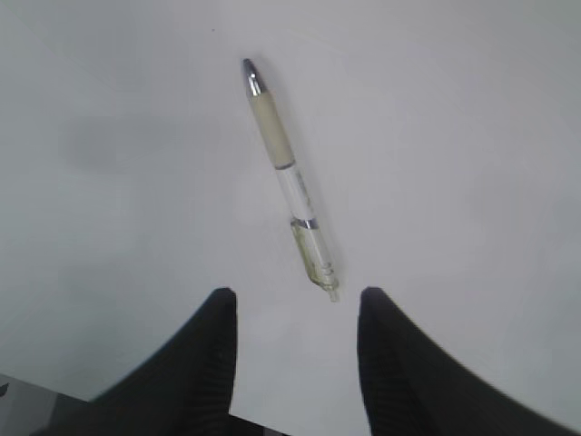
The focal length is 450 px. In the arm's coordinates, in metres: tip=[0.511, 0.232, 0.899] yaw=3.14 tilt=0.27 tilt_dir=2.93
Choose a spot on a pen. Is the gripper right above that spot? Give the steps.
Pen: at (288, 177)
Going straight down, the gripper lands at: (232, 167)
Error right in the picture ~ 0.027 m
Error up in the picture ~ -0.005 m
Picture right, in the arm's axes = (cos(yaw), sin(yaw)) = (cos(3.14), sin(3.14)) = (-1.000, 0.002)
Picture up, in the arm's axes = (-sin(yaw), cos(yaw)) = (-0.002, -1.000)
Move = error right * picture right + error up * picture up = 0.027 * (-1.000, 0.002) + (-0.005) * (-0.002, -1.000) = (-0.027, 0.005) m
Target = tip + move = (0.511, 0.232) + (-0.027, 0.005) = (0.484, 0.237) m
Length of the move = sqrt((-0.027)**2 + 0.005**2) = 0.027 m
Lined up (within 0.02 m)? 0.027 >= 0.02, so no
